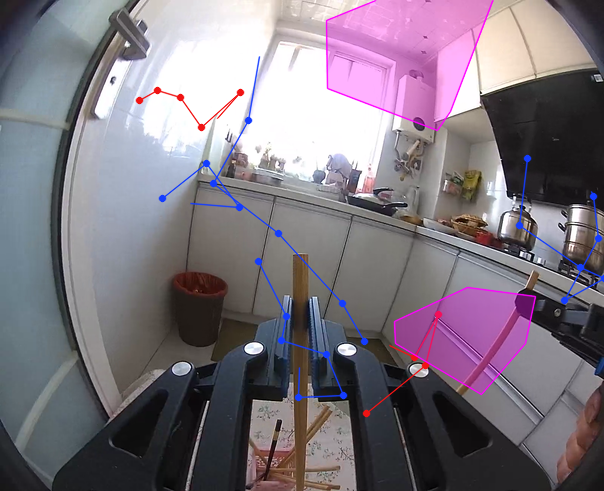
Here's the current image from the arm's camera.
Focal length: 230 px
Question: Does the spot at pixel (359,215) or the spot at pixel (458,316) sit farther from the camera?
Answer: the spot at pixel (359,215)

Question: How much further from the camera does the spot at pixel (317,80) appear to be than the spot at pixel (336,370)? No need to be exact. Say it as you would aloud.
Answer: one hundred fifty-four centimetres

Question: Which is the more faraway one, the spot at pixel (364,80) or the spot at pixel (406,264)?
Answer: the spot at pixel (364,80)

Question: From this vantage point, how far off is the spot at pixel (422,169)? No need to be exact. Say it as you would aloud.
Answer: one hundred sixty-five centimetres

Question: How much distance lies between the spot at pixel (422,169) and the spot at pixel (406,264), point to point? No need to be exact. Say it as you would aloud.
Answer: ninety-one centimetres

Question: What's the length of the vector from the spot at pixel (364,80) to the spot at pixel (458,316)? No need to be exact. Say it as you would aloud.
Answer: one hundred ninety-six centimetres

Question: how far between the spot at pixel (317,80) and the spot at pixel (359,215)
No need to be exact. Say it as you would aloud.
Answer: one hundred thirty-three centimetres

